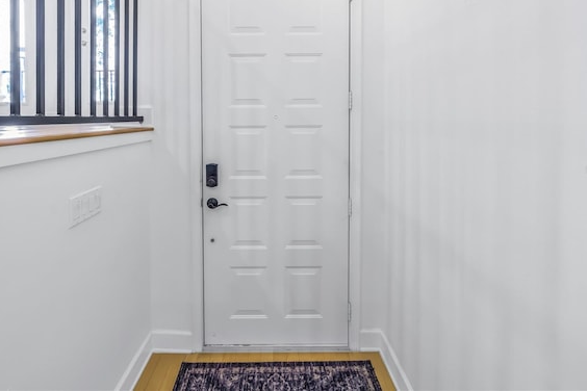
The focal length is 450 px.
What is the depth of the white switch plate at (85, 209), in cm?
165.5
